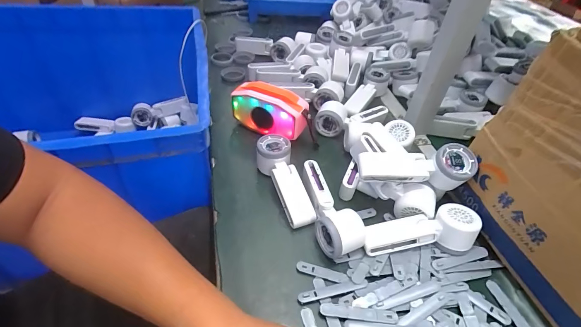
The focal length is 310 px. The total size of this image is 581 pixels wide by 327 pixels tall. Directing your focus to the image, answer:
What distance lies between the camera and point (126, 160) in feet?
1.527

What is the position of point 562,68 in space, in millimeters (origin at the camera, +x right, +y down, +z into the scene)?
(293, -102, 334)

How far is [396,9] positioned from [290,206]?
691 mm

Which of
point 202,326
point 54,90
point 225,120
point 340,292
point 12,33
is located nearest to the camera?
point 202,326

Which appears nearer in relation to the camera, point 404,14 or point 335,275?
point 335,275

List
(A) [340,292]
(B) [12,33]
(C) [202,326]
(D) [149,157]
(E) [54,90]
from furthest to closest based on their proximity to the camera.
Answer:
(E) [54,90]
(B) [12,33]
(D) [149,157]
(A) [340,292]
(C) [202,326]

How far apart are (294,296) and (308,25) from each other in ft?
2.765

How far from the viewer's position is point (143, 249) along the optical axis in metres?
0.300

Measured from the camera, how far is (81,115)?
89.7cm

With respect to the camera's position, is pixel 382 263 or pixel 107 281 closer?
pixel 107 281

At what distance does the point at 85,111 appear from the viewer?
895 mm

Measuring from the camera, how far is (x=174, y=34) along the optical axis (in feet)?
2.518

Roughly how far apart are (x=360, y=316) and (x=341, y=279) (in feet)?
0.170

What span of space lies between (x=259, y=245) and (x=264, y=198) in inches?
3.17

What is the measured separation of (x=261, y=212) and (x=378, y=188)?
19.0cm

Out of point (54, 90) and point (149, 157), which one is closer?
point (149, 157)

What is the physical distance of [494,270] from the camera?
0.439 metres

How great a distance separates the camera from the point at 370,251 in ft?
1.430

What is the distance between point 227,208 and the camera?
49.5 cm

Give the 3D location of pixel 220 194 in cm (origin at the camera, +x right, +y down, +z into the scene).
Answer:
(-11.5, 5.1, 51.0)

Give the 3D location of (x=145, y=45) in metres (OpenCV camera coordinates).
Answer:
(-0.377, -0.306, 0.805)

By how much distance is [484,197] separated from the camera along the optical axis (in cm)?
44.7

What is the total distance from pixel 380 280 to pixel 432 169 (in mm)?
178
